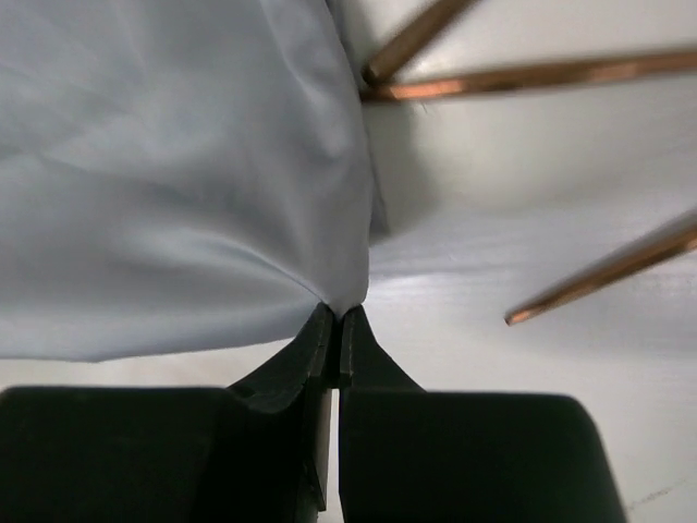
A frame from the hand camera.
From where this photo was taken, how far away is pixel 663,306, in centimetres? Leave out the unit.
16.0
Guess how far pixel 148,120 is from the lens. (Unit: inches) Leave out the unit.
7.9
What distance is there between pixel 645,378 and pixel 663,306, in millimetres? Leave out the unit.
35
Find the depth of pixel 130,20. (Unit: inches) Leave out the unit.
7.1
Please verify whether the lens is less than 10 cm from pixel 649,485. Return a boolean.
false
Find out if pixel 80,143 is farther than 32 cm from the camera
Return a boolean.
false
